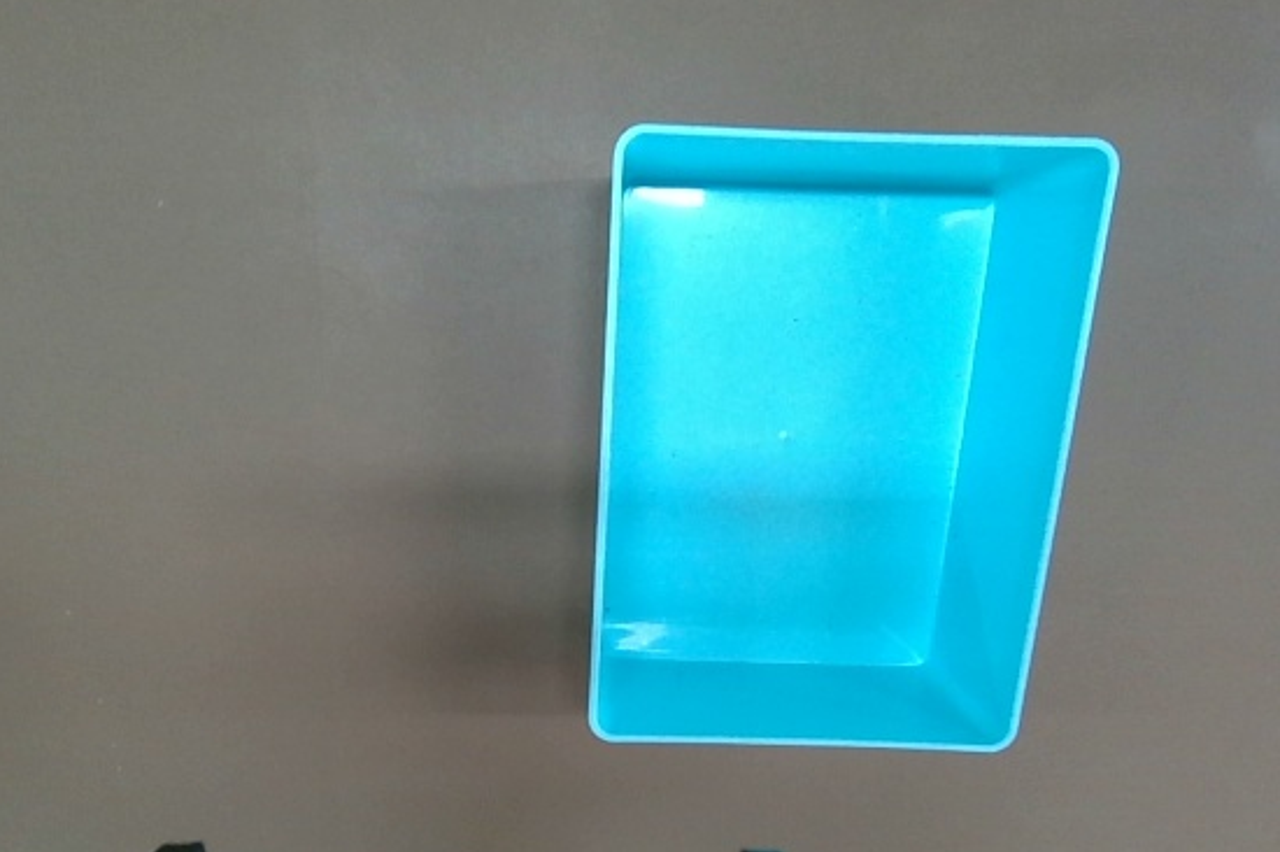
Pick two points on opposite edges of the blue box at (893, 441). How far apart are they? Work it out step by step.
True size ≈ 25.4 cm
Edge pixels: (604, 428), (1067, 449)
Apparent size = √((1067 − 604)² + (449 − 428)²) = 463 px
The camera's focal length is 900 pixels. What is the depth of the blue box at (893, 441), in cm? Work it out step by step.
Distance = focal length × true size / apparent size = 900 × 25.4 / 463 = 49.4 cm
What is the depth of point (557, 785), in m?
0.625
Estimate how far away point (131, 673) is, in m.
0.608
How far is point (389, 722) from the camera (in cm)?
61.5
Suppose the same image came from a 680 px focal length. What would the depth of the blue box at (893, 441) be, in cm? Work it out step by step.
Distance = focal length × true size / apparent size = 680 × 25.4 / 463 = 37.3 cm
